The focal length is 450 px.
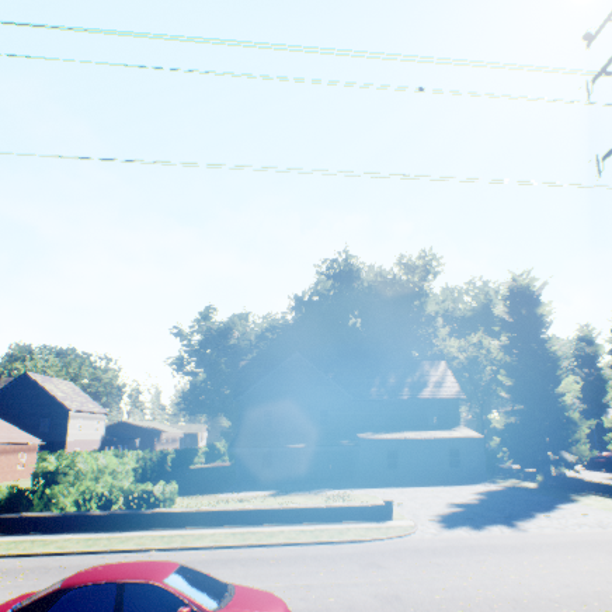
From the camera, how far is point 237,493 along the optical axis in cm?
2949

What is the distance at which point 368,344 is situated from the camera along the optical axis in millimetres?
49353

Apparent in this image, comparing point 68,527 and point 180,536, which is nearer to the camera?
point 180,536

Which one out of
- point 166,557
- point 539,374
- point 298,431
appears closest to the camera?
point 166,557

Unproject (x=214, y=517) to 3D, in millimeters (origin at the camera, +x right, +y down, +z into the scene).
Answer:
(-3856, 9094, 18938)

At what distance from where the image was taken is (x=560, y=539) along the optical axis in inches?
584

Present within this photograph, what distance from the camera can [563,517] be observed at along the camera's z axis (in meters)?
18.7

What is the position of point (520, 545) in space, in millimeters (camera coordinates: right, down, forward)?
(7419, 8297, 14296)

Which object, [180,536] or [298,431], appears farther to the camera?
[298,431]

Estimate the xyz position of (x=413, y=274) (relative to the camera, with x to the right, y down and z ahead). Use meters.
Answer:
(13.58, -3.72, 55.36)

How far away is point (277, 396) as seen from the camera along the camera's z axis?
40096 mm

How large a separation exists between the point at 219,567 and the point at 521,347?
86.9 ft

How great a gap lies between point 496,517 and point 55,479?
796 inches

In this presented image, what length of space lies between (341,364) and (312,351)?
11.5 metres

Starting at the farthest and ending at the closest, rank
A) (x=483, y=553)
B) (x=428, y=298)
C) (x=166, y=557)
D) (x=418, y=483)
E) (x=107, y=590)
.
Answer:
(x=428, y=298)
(x=418, y=483)
(x=166, y=557)
(x=483, y=553)
(x=107, y=590)

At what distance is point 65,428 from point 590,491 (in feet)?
174

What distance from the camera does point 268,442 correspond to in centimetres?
3522

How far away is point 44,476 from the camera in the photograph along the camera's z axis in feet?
68.4

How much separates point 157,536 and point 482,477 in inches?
1031

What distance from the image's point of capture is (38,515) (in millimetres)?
18861

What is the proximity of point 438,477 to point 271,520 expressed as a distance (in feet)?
63.8

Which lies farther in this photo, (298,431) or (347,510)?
(298,431)

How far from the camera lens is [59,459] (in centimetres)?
2119
